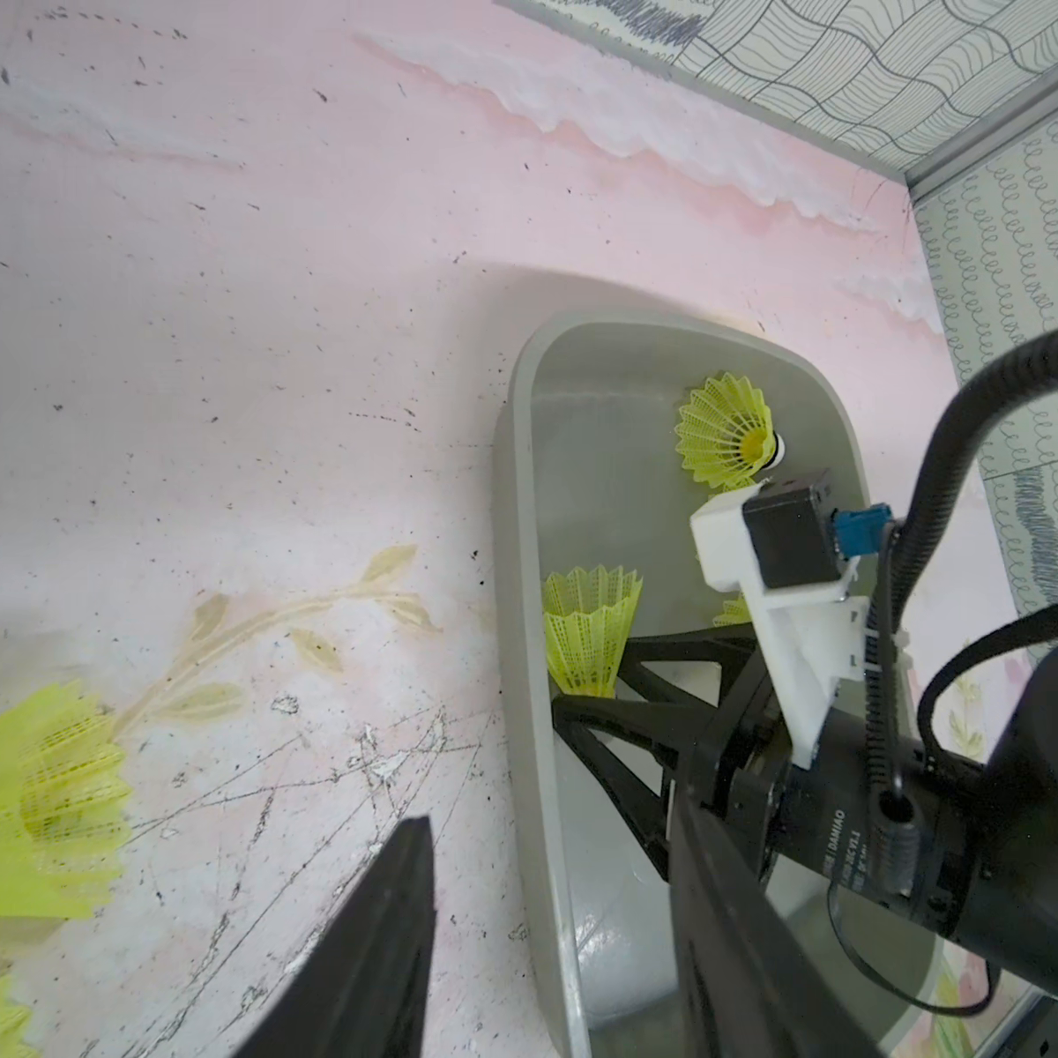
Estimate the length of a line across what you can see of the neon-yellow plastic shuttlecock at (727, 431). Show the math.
Actual size ~ 5.9 cm
Edge pixels: (680, 453), (769, 413)
Size in pixels = sqrt((769 - 680)**2 + (453 - 413)**2) = 98 px
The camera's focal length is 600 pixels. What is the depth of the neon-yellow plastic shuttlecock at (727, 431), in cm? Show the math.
Depth = focal length * actual size / size in pixels = 600 * 5.9 / 98 = 36.1 cm
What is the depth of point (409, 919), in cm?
7.8
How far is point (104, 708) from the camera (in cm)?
21.2
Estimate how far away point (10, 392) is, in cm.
21.6
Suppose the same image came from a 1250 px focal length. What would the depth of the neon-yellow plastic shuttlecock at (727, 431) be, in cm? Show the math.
Depth = focal length * actual size / size in pixels = 1250 * 5.9 / 98 = 75.3 cm
